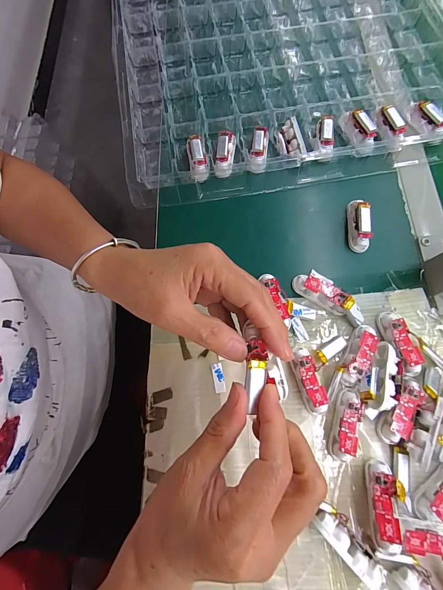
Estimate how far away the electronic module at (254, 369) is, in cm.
19.7
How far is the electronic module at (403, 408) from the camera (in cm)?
27.1
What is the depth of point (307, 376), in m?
0.272
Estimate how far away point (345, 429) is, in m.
0.261
